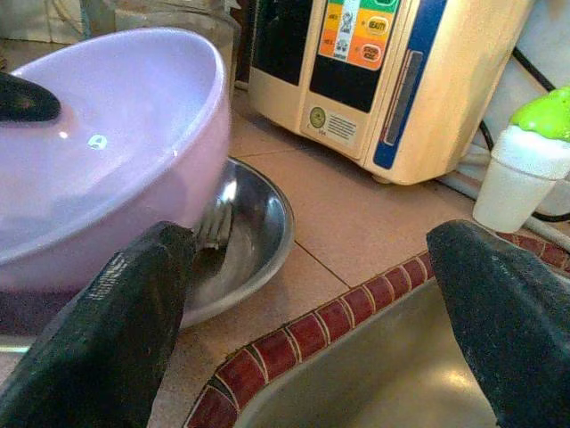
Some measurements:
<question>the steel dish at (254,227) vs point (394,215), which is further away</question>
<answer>Point (394,215)</answer>
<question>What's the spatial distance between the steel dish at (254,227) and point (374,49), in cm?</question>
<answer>16.6cm</answer>
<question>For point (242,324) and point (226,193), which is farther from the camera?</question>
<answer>Point (226,193)</answer>
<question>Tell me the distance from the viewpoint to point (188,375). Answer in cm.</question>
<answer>14.0cm</answer>
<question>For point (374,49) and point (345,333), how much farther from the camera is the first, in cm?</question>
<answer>8.5cm</answer>
